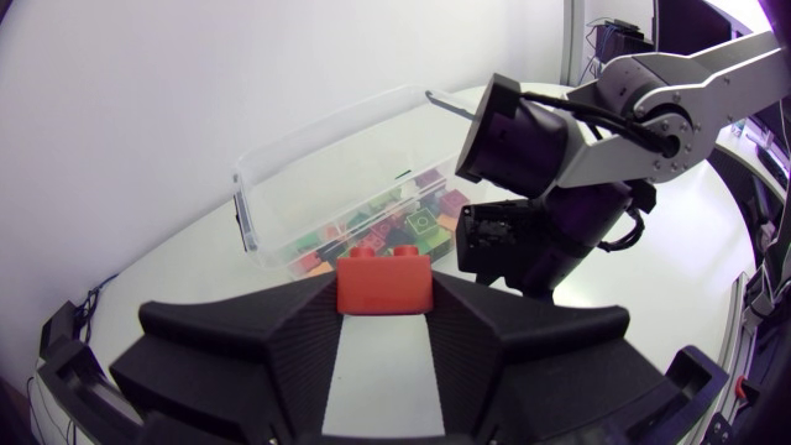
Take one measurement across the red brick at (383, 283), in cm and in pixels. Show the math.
Real span ≈ 2.2 cm
Opposite edges: (383, 254), (385, 316)
Span in pixels = √((385 - 383)² + (316 - 254)²) = 62 px
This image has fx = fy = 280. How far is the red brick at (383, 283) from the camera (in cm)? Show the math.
Distance from the camera = focal length · real span / span in pixels = 280 · 2.2 / 62 = 9.9 cm
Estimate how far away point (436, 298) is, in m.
0.089
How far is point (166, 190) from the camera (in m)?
0.469
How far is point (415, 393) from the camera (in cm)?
24.4
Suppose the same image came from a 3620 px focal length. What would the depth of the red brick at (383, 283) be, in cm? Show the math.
Distance from the camera = focal length · real span / span in pixels = 3620 · 2.2 / 62 = 128.5 cm
